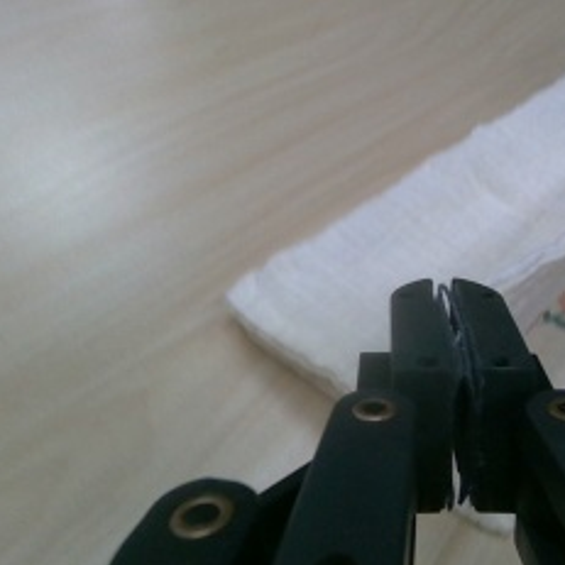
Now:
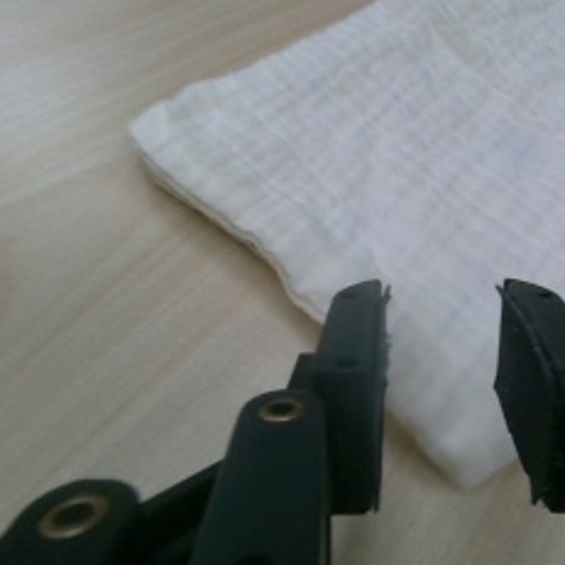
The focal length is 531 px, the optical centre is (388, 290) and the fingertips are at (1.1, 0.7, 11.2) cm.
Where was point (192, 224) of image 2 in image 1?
[285, 379]
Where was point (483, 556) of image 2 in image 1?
out of view
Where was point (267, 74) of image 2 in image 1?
[335, 236]
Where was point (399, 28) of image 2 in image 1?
[444, 182]
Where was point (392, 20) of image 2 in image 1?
[438, 177]
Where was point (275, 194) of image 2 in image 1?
[346, 335]
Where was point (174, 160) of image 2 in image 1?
[262, 313]
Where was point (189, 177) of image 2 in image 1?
[273, 326]
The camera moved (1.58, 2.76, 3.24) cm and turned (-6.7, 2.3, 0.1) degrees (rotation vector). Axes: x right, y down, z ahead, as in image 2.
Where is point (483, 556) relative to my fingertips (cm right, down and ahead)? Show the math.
In image 1: out of view, so can't triangulate
Estimated depth ≈ 12.0 cm
Right of the camera = (x − centre x) × depth / focal length = (483 − 388) × 12.0 / 531 = 2.1 cm
Down from the camera = (y − centre y) × depth / focal length = (556 − 290) × 12.0 / 531 = 6.0 cm
Offset = (right, down, depth) − fingertips = (2.1, 6.0, 12.0) − (1.1, 0.7, 11.2) = (1.0, 5.3, 0.8) cm
Between the fingers? no
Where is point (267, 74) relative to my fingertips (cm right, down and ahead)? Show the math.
In image 1: (335, 236)
Lens distortion: small
Corrected for the turn = (335, 236) rotated by (6.7, -2.3, -0.1) degrees = (312, 172)
Disparity in y = 172 − 74 = 98 px
Pixels from centre = 172 − 290 = -118 px
Depth = (focal length × move down − pixels from centre × move ahead) / disparity = (531 × 2.76 − (-118) × 3.24) / 98 = (1465.56 − (-382.32)) / 98 = 1847.88 / 98 = 18.9 cm
Right of the camera = (x − centre x) × depth / focal length = (267 − 388) × 18.9 / 531 = -4.3 cm
Down from the camera = (y − centre y) × depth / focal length = (74 − 290) × 18.9 / 531 = -7.7 cm
Offset = (right, down, depth) − fingertips = (-4.3, -7.7, 18.9) − (1.1, 0.7, 11.2) = (-5.4, -8.4, 7.7) cm
Between the fingers? no
